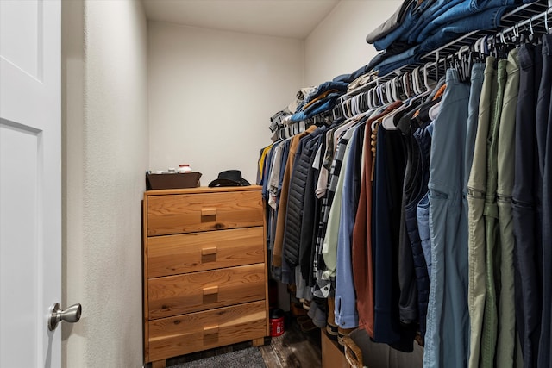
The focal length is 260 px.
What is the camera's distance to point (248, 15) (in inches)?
84.1

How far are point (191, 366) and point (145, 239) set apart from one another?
0.87 meters

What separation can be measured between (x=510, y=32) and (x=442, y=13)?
0.18 metres

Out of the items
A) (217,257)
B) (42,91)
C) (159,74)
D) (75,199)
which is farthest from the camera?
(159,74)

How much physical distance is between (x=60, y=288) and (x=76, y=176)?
0.92 feet

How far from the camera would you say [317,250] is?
1.07 metres

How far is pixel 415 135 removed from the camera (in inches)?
28.9

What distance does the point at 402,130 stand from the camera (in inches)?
31.6

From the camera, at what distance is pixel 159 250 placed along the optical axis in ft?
5.39

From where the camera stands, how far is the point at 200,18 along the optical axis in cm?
217

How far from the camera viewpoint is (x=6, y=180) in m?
0.46

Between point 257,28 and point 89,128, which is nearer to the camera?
point 89,128

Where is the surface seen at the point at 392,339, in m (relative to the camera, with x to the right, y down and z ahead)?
(0.35, 0.48, 0.81)

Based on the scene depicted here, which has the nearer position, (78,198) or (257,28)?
(78,198)

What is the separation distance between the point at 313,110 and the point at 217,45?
1363 millimetres

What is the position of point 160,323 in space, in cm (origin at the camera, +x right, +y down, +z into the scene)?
(-72, 87, 164)

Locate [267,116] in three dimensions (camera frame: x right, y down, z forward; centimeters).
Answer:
(-8, -64, 252)

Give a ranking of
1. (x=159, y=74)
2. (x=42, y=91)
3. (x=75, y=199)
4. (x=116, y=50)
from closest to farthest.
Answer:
(x=42, y=91), (x=75, y=199), (x=116, y=50), (x=159, y=74)

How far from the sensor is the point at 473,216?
0.60 m

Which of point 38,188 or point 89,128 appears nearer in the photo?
point 38,188

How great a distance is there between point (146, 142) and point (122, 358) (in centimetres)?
140

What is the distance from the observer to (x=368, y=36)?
3.34 feet

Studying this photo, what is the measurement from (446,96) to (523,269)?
42 cm
